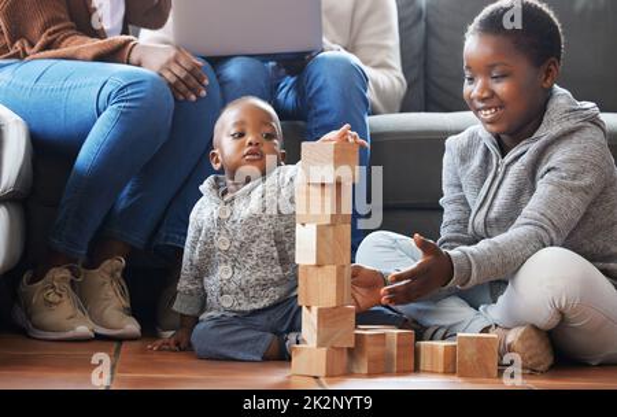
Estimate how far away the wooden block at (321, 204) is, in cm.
302.3
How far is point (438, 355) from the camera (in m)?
3.140
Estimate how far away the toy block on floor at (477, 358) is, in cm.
309.4
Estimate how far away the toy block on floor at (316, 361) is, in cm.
305.4
